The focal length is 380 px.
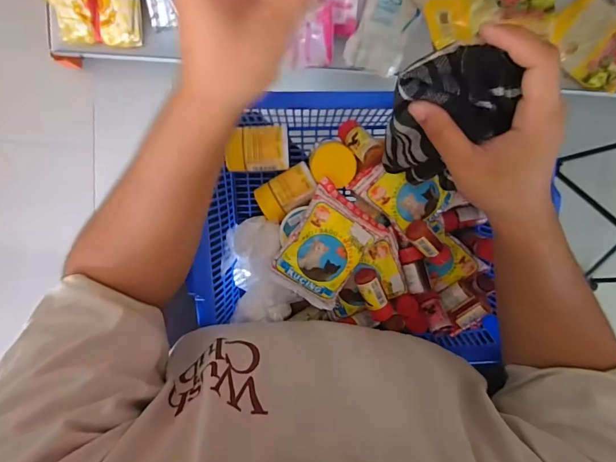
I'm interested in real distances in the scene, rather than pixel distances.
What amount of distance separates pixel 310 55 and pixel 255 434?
0.656 m

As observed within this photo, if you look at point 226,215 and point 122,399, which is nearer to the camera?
point 122,399

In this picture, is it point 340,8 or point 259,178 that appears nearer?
point 259,178

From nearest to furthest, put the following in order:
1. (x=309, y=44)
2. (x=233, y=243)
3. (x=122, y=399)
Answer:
(x=122, y=399) → (x=233, y=243) → (x=309, y=44)

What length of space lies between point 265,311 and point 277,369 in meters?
0.101

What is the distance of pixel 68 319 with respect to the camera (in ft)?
0.914

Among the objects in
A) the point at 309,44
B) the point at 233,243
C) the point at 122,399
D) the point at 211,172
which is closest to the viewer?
the point at 122,399

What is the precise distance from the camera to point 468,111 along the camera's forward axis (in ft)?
0.824

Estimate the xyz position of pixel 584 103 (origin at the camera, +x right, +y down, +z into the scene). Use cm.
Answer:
(66.8, -30.7, 90.8)

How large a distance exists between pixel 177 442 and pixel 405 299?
0.274 meters

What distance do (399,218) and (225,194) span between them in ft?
0.605

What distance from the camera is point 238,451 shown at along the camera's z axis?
0.754 feet

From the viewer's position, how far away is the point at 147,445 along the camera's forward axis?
0.215 metres

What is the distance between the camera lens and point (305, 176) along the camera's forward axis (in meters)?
0.394

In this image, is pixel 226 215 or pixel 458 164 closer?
pixel 458 164

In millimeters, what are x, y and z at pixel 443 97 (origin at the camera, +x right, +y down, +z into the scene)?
(89, -88, 250)

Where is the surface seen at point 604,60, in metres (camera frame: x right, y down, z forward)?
(0.588, -0.337, 0.745)

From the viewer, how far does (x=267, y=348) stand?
32.4cm

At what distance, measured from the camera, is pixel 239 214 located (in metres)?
0.444

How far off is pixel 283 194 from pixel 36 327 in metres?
0.233

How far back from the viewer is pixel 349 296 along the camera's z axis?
408mm

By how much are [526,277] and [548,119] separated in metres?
0.130

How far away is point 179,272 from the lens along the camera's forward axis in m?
0.327
